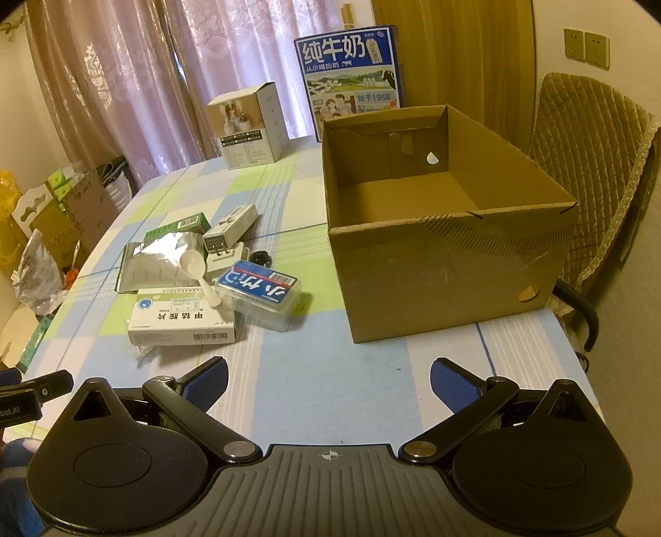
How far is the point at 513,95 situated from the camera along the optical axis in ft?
2.228

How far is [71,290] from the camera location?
18.98 inches

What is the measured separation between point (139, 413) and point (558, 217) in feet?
0.925

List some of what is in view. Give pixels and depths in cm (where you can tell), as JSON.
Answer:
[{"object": "empty cardboard box", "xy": [450, 264], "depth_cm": 22.4}, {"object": "clear toothpick case", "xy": [259, 293]}]

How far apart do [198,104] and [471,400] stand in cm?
169.5

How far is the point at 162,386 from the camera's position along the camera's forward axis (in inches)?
3.18

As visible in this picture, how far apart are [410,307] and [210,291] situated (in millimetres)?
208

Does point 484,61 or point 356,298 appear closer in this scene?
point 356,298

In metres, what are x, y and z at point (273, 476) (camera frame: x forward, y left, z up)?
(0.049, 0.010, -0.036)

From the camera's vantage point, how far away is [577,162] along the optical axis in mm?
528

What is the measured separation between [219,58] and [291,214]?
1327mm

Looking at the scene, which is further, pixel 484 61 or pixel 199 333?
pixel 484 61

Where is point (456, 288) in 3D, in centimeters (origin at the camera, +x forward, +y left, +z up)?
(24.2, -10.6, -0.3)

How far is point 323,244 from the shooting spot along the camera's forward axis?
1.376 feet

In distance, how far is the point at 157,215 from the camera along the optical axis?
24.27 inches

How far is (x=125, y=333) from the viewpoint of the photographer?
361 mm

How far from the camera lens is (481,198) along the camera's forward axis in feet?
1.291

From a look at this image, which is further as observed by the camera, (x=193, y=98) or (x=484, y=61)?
(x=193, y=98)
